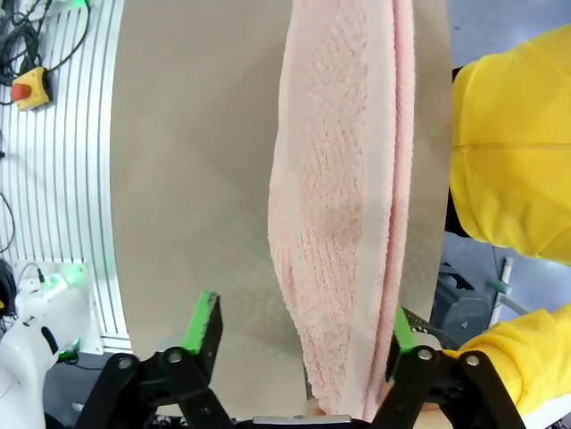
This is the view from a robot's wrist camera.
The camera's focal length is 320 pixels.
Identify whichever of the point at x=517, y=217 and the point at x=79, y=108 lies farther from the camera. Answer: The point at x=79, y=108
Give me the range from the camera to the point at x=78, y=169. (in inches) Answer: About 23.3 in
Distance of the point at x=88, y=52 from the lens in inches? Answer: About 21.4 in
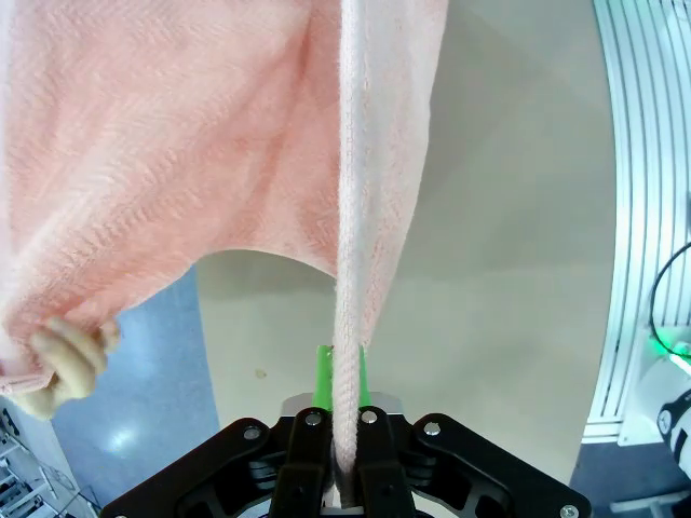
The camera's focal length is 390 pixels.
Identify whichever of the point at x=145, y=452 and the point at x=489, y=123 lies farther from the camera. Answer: The point at x=145, y=452
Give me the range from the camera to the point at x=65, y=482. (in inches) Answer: About 103.1 in
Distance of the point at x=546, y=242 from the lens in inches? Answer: About 17.1 in
